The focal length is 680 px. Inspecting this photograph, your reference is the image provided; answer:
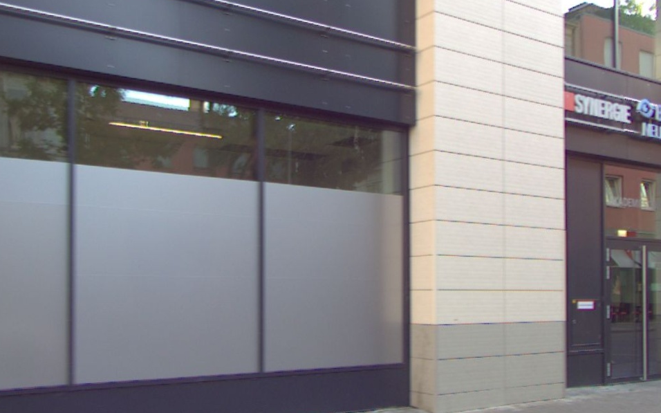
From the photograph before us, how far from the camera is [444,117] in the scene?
915cm

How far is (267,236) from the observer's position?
790 centimetres

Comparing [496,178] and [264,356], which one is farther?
[496,178]

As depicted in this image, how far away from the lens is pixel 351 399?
8408mm

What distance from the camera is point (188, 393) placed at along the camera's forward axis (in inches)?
280

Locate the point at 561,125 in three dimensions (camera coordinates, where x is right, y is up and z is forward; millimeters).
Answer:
(3510, 1157, 11112)

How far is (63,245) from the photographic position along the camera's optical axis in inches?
256

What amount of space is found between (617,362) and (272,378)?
8.86 meters

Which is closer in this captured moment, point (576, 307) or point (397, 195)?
point (397, 195)

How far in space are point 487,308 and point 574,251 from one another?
2731 millimetres

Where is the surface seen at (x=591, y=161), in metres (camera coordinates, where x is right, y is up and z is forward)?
(4.13, 0.65, 11.55)

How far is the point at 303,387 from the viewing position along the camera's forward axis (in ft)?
26.5

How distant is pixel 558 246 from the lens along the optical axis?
1026 centimetres

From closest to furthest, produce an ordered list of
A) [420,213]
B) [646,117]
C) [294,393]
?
1. [294,393]
2. [420,213]
3. [646,117]

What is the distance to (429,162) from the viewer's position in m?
8.91

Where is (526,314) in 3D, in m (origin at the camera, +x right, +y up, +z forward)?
(2.71, -1.46, 9.76)

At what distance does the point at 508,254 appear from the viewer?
9.66 m

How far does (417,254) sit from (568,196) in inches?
147

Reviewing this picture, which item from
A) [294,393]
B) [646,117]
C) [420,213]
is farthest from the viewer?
[646,117]

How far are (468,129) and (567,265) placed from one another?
10.7ft

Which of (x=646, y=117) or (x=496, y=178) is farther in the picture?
(x=646, y=117)

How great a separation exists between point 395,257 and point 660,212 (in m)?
6.79

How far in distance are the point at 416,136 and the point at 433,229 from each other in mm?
1187
